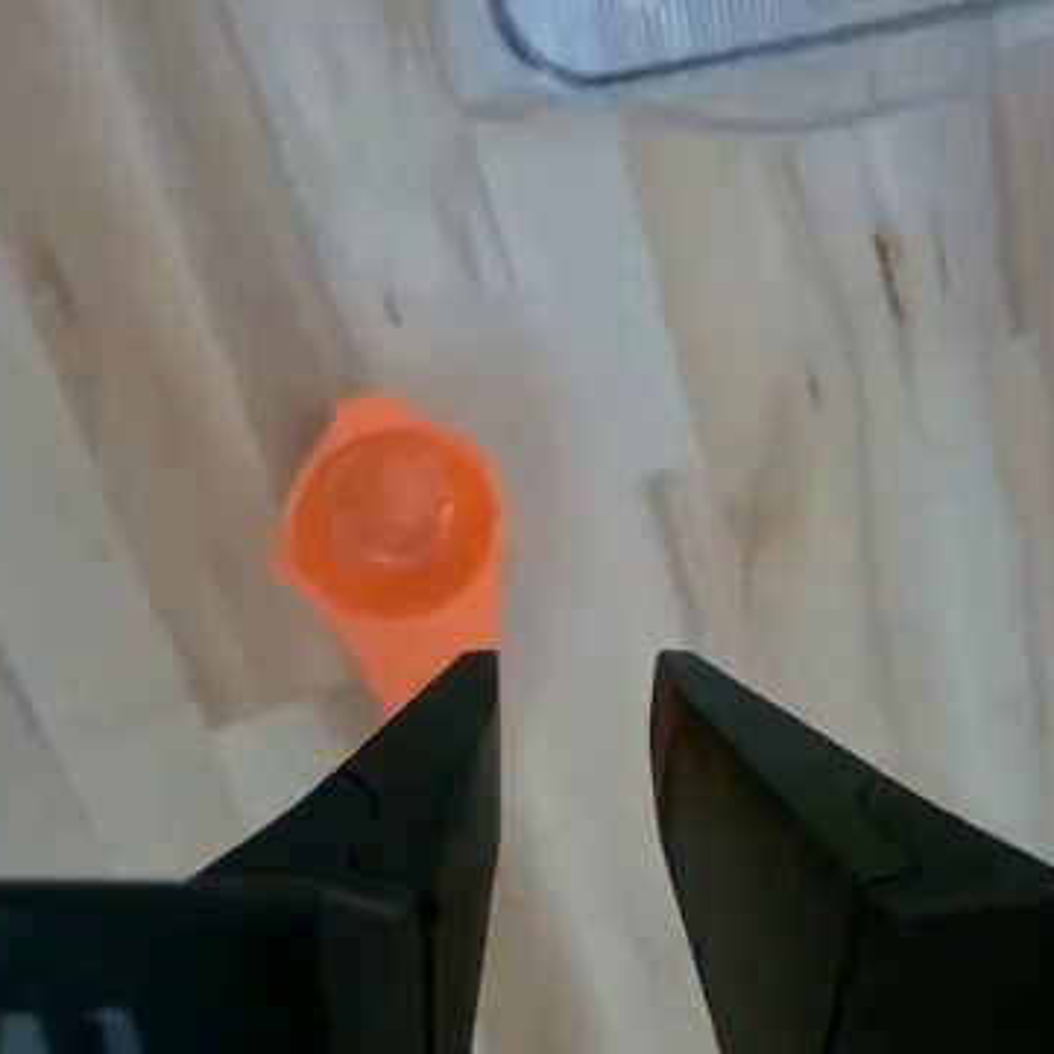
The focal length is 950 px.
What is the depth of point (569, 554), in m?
0.31
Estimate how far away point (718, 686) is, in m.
0.10
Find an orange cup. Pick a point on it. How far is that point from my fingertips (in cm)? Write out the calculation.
Where the fingertips would meet: pixel (581, 696), depth ≈ 10.9 cm
Orange cup: pixel (390, 525), depth ≈ 27.5 cm
Forward = object depth − fingertip depth = 27.5 − 10.9 = 16.6 cm
Right of the fingertips ≈ -3.9 cm
Down from the fingertips ≈ -2.1 cm
Total distance = √(forward² + right² + down²) = √(16.6² + (-3.9)² + (-2.1)²) = 17.2 cm
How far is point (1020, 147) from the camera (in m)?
0.32
